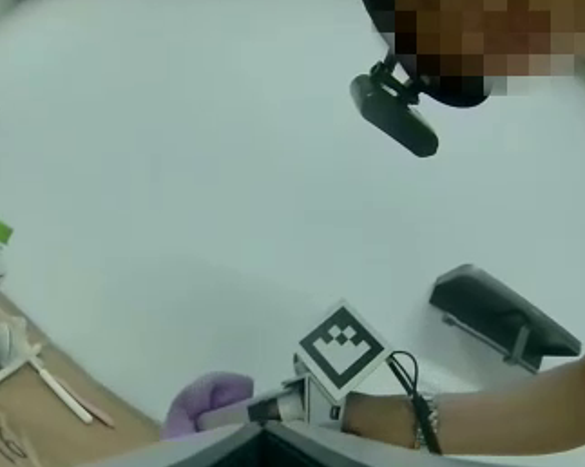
1. Where along the depth axis is the surface at (71, 127), counting from the camera?
Approximately 0.624 metres.
2. Report the depth value at the surface at (15, 299).
Approximately 0.408 metres.
3. From where this photo was taken, how far away is the surface at (218, 348)?
Approximately 0.399 metres.
4. Say the depth of the surface at (78, 426).
Approximately 0.222 metres.
5. what is distance between the surface at (71, 127) and the surface at (47, 189)
Approximately 0.210 metres.
6. Estimate the true distance between the surface at (218, 348) and the surface at (191, 180).
Approximately 0.336 metres.
7. Depth reading at the surface at (47, 321)?
Approximately 0.396 metres.
